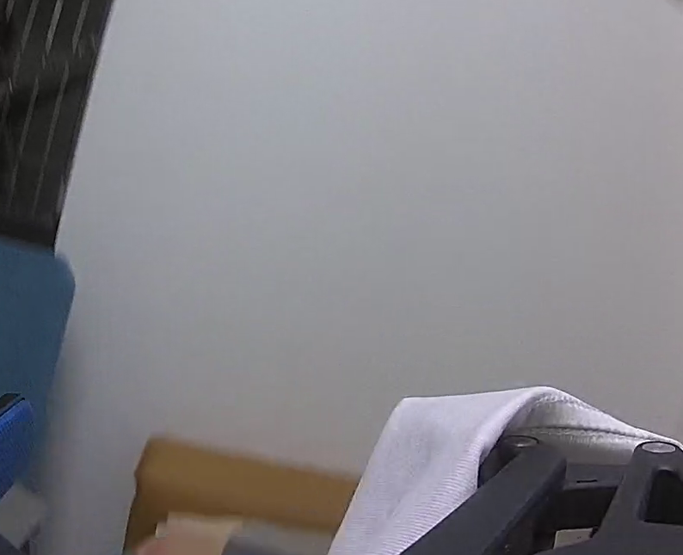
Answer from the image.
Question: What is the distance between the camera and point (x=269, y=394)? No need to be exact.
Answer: 1.3 meters.

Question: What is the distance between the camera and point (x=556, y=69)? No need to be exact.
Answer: 1.4 meters.

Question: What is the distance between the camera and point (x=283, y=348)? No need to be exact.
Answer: 1.3 meters.

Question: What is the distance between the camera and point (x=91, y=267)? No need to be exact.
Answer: 1.3 meters.

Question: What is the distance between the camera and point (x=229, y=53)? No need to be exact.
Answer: 1.3 meters.

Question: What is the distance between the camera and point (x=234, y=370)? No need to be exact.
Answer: 1.3 meters.

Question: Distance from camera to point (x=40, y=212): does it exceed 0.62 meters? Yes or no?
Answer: Yes.

